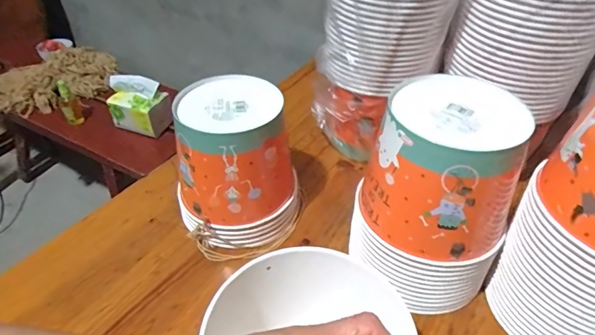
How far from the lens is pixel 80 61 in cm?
123.7

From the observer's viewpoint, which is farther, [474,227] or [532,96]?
[532,96]

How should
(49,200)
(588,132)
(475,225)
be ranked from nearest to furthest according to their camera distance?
(588,132), (475,225), (49,200)

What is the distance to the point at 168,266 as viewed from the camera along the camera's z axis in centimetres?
52.6

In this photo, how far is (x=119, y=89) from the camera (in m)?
1.015

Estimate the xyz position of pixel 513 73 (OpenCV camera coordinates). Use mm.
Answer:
(269, -117, 518)

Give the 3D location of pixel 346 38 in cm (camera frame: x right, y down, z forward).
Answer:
(6.4, -16.9, 54.7)

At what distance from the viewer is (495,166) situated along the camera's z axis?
357 millimetres

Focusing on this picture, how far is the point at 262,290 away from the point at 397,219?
0.151 metres

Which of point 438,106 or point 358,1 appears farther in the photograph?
point 358,1

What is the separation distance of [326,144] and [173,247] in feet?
1.011

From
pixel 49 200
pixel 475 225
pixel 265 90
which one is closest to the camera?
pixel 475 225

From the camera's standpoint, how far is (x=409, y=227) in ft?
1.350

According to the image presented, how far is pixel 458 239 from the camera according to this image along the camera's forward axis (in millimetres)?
402

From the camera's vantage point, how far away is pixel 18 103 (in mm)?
1141

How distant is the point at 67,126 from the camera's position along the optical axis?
1178 mm

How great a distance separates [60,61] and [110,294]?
95.9 centimetres

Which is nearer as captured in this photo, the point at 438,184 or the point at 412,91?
the point at 438,184

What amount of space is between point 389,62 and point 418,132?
0.707 ft

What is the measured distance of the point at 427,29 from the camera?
526 mm

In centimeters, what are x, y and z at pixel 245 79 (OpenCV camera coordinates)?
(-6.5, -10.9, 51.7)

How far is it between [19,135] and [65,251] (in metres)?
1.271

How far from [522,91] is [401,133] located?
254 millimetres
